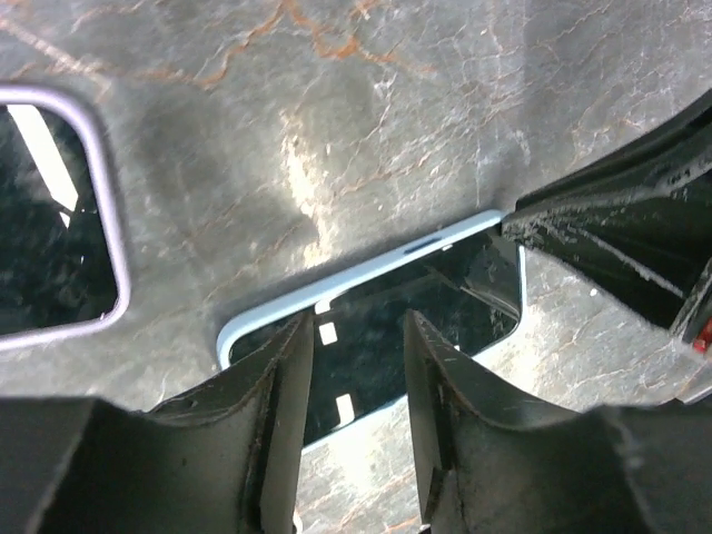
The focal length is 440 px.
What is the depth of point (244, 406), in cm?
7.3
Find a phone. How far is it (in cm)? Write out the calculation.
Pixel: (62, 258)
Endpoints: (65, 94), (65, 337)
Apparent size = 337 - 94 = 243 px
Physical size ≈ 7.6 cm
Depth = focal length * physical size / apparent size = 440 * 7.6 / 243 = 13.8 cm
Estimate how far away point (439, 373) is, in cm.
9.3
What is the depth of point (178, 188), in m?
0.150
